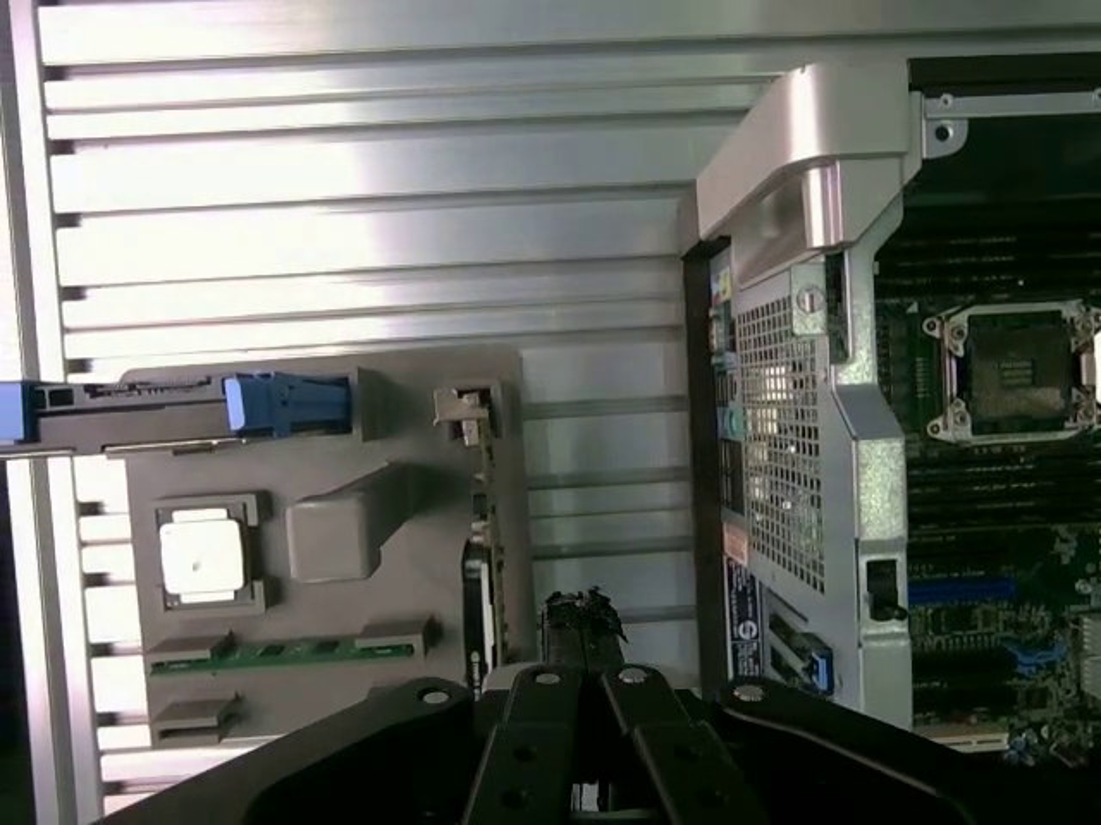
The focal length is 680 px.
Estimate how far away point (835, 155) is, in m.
0.214
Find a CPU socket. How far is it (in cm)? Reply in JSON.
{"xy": [1019, 368], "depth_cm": 36.5}
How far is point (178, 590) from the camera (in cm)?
35.4
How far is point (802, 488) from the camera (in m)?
0.259
